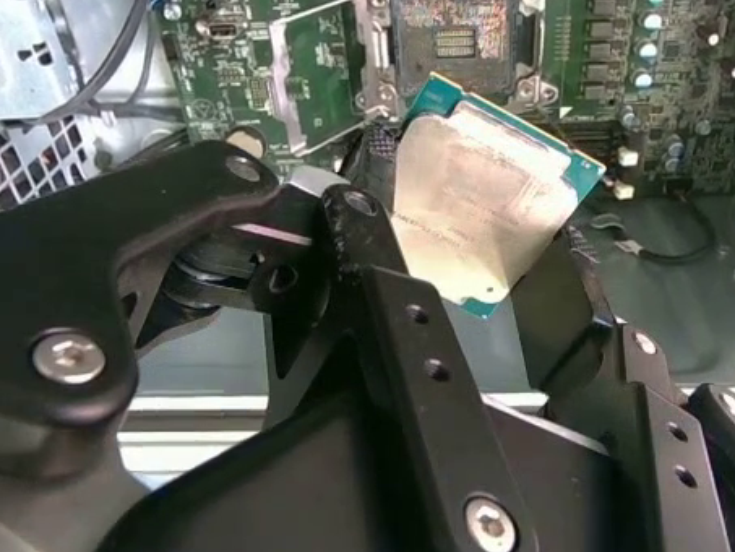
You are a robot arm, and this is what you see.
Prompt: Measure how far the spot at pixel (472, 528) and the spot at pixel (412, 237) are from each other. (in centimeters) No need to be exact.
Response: about 9 centimeters

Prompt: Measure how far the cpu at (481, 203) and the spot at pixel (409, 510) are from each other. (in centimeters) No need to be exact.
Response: about 9 centimeters

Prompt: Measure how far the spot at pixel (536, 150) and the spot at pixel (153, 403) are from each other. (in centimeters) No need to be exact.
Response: about 19 centimeters

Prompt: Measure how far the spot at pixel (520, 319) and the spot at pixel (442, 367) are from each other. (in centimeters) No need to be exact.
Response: about 7 centimeters

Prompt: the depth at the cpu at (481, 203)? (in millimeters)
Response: about 142 millimeters

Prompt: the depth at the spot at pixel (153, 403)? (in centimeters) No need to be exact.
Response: about 26 centimeters

